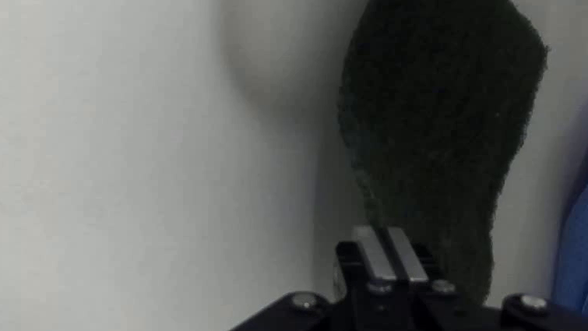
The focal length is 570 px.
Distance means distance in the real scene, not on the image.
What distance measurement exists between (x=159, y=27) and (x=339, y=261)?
3.53 inches

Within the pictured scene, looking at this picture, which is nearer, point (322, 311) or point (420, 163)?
point (322, 311)

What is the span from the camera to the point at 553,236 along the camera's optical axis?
0.31 metres

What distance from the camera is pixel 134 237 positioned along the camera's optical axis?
0.590 ft

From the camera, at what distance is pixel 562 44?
11.57 inches

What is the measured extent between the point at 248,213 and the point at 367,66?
0.07 m

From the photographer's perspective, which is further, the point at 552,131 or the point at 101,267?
the point at 552,131

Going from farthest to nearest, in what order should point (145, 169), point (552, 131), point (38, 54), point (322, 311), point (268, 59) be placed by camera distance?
point (552, 131), point (268, 59), point (145, 169), point (38, 54), point (322, 311)

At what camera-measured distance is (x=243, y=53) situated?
0.19 m

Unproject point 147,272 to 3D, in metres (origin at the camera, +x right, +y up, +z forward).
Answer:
(-0.048, -0.035, 0.184)

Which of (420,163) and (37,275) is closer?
(37,275)

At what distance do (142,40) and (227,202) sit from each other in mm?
60

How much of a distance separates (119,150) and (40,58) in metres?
0.03

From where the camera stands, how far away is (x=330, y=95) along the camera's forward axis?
216mm

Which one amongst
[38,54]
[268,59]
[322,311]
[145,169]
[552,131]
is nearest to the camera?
[322,311]

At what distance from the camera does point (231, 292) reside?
0.663 ft

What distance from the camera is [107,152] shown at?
172 millimetres

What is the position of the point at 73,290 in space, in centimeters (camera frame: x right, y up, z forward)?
(-6.7, -3.8, 17.1)

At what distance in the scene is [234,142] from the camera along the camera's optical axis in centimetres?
19.6

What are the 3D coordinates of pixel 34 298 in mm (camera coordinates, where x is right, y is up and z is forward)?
(-76, -39, 165)

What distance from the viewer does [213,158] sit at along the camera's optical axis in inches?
7.56
